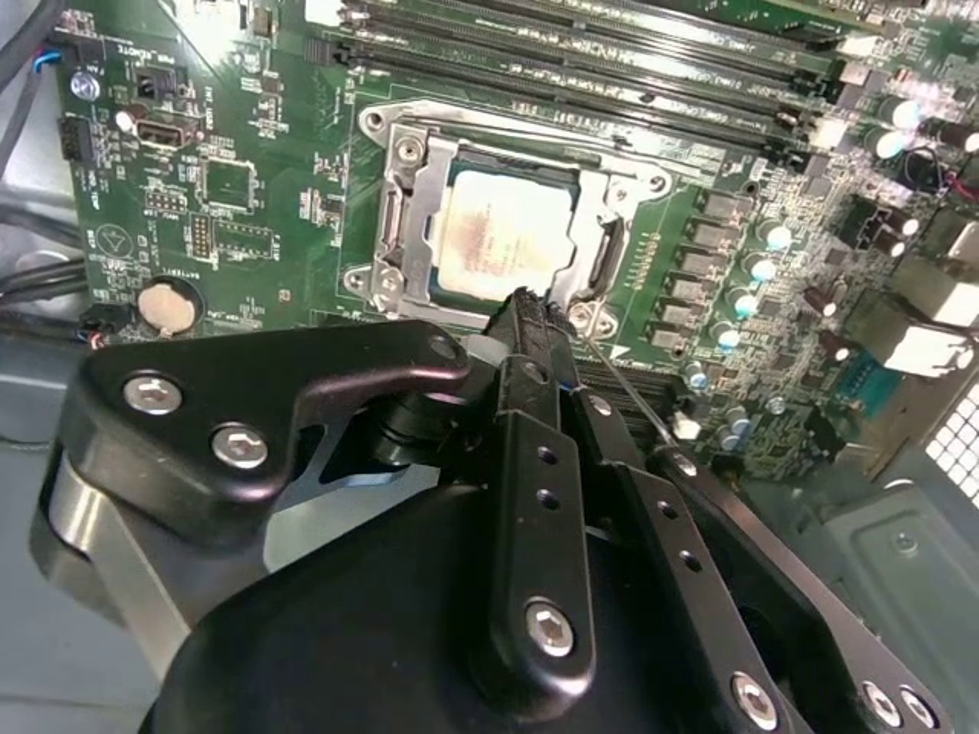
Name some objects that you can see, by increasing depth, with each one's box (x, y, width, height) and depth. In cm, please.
- black memory slot: [433, 0, 362, 89], 17.7 cm
- black memory slot: [352, 41, 420, 112], 17.8 cm
- cylindrical capacitor: [878, 96, 44, 34], 18.3 cm
- cylindrical capacitor: [938, 122, 41, 31], 18.5 cm
- black memory slot: [367, 6, 413, 118], 18.6 cm
- cylindrical capacitor: [864, 127, 43, 32], 18.7 cm
- cylindrical capacitor: [884, 209, 37, 28], 19.8 cm
- green motherboard: [57, 0, 922, 477], 19.9 cm
- cylindrical capacitor: [756, 219, 36, 32], 20.2 cm
- cylindrical capacitor: [873, 228, 34, 30], 20.3 cm
- cylindrical capacitor: [742, 252, 35, 31], 20.9 cm
- cylindrical capacitor: [727, 286, 32, 34], 21.7 cm
- cylindrical capacitor: [803, 286, 34, 31], 21.8 cm
- cylindrical capacitor: [711, 321, 29, 31], 22.4 cm
- cylindrical capacitor: [818, 330, 33, 32], 22.6 cm
- cylindrical capacitor: [684, 361, 26, 29], 23.4 cm
- cylindrical capacitor: [725, 405, 26, 31], 24.7 cm
- cylindrical capacitor: [717, 427, 23, 24], 25.3 cm

